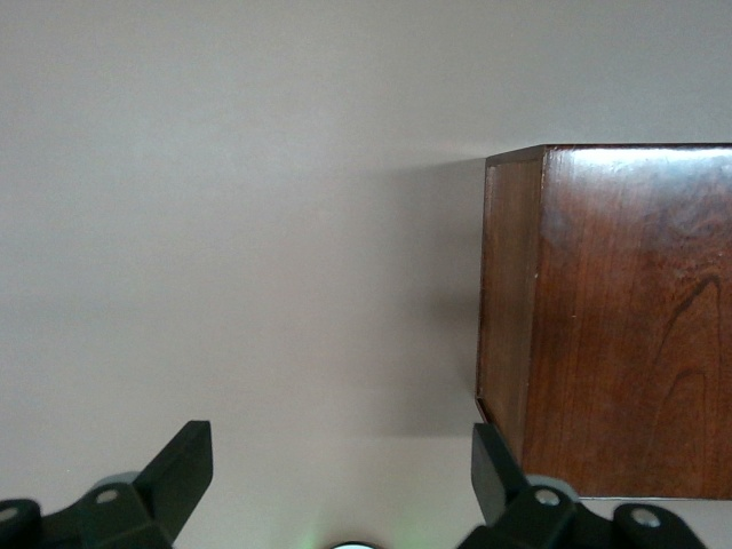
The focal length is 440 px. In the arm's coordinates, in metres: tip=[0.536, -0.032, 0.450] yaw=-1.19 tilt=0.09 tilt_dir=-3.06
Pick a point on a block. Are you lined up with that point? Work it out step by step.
Block: pixel (606, 342)
Spot straight below the gripper: (371, 266)
Gap right in the picture ~ 0.225 m
Gap up in the picture ~ -0.044 m
Picture right, in the arm's axes = (cos(yaw), sin(yaw)) = (cos(-1.19), sin(-1.19)) = (0.372, -0.928)
Picture up, in the arm's axes = (-sin(yaw), cos(yaw)) = (0.928, 0.372)
Move = gap right * picture right + gap up * picture up = 0.225 * (0.372, -0.928) + (-0.044) * (0.928, 0.372) = (0.043, -0.225) m
Goal = tip + move = (0.536, -0.032) + (0.043, -0.225) = (0.579, -0.257) m
Length of the move = sqrt(0.043**2 + (-0.225)**2) = 0.229 m
Lined up (within 0.02 m)? 0.229 >= 0.02, so no
